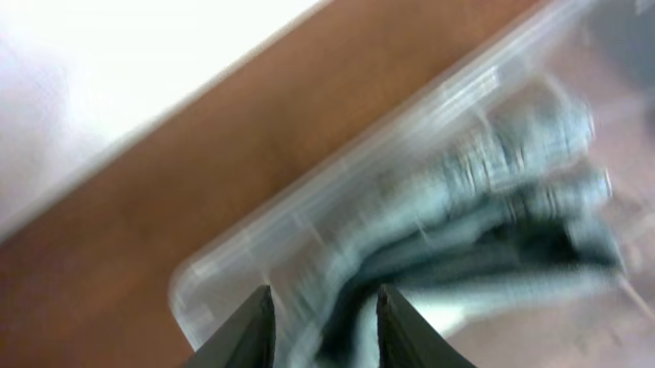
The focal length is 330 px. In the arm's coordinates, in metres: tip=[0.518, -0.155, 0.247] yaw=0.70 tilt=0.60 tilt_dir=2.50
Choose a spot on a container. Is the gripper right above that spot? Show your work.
Container: at (578, 47)
Going straight down, the gripper lands at: (365, 248)
Gap right in the image ~ 0.217 m
Gap up in the image ~ 0.205 m
Image right, in the arm's axes = (cos(yaw), sin(yaw)) = (cos(0.70), sin(0.70)) = (0.765, 0.644)
Image up, in the arm's axes = (-sin(yaw), cos(yaw)) = (-0.644, 0.765)
Move = gap right * image right + gap up * image up = 0.217 * (0.765, 0.644) + 0.205 * (-0.644, 0.765) = (0.034, 0.297) m
New position = tip + move = (0.518, -0.155) + (0.034, 0.297) = (0.552, 0.142) m
Length of the move = sqrt(0.034**2 + 0.297**2) = 0.299 m
Lined up (within 0.02 m)? 0.299 >= 0.02, so no
